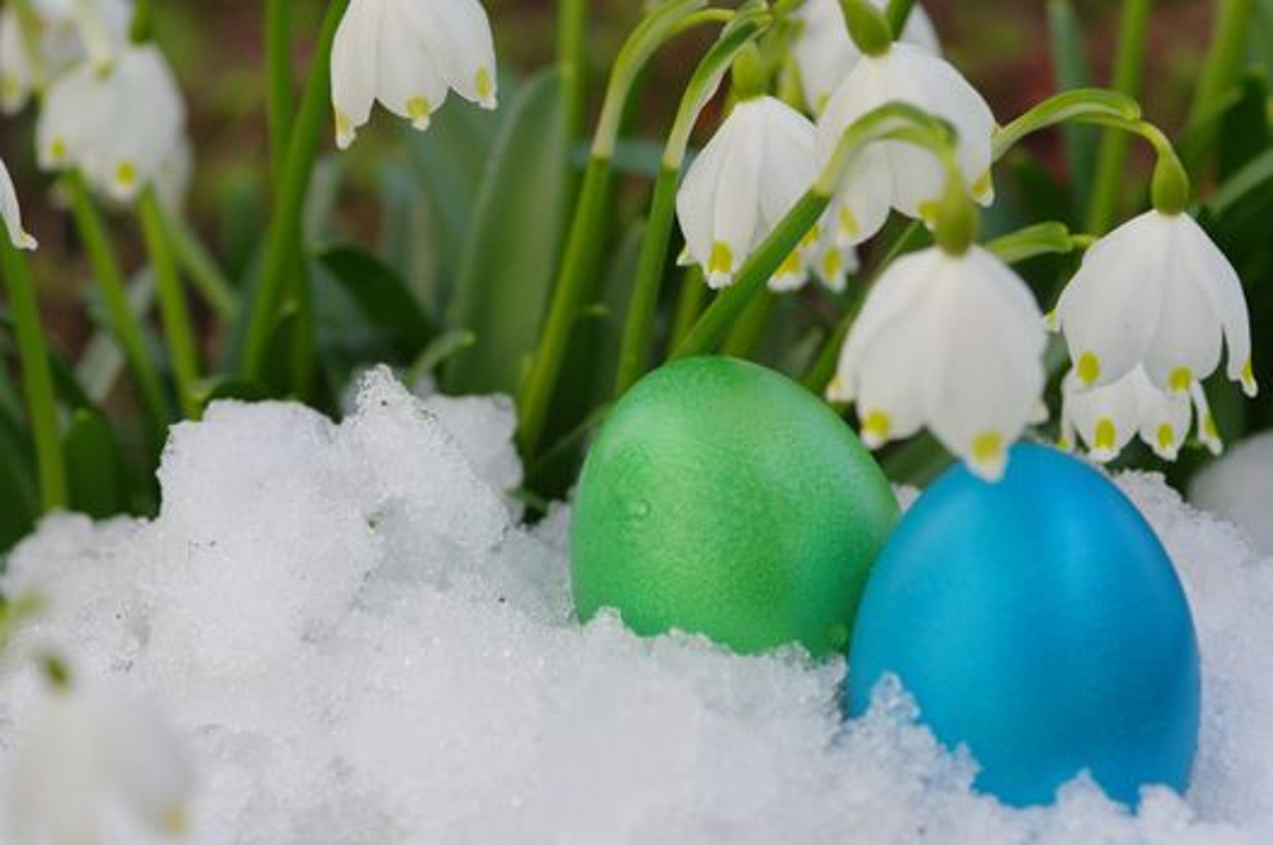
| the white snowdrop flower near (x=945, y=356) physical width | 1.1 inches |
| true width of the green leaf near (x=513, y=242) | 0.6 inches |
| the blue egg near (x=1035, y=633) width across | 1.5 inches |
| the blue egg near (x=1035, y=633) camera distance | 15.4 inches |
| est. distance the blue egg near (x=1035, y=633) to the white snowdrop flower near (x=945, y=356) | 2.2 inches |
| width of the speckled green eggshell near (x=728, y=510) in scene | 1.7 inches |
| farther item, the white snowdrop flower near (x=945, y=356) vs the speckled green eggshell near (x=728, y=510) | the speckled green eggshell |
